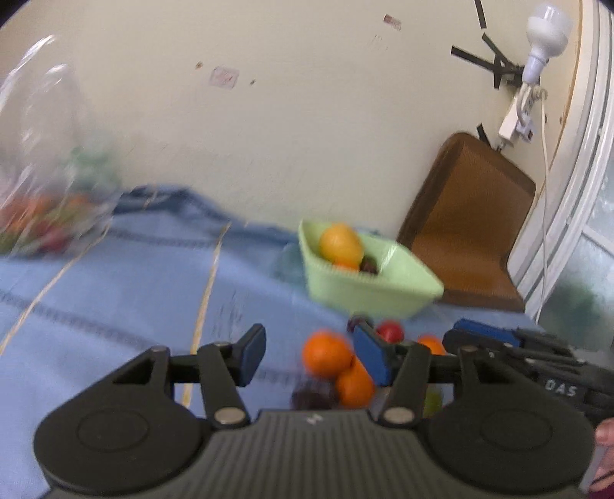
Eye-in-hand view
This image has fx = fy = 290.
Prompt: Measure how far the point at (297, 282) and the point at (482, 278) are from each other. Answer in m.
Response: 0.440 m

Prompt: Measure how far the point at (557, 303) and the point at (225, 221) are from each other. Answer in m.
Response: 0.764 m

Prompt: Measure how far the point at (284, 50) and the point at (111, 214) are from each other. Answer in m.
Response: 0.315 m

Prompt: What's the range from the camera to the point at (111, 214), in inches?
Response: The camera is 11.9 in from the point at (111, 214).

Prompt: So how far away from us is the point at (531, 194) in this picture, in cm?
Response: Depth: 52.9 cm.

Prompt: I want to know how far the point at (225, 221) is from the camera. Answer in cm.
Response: That's 39.5 cm.

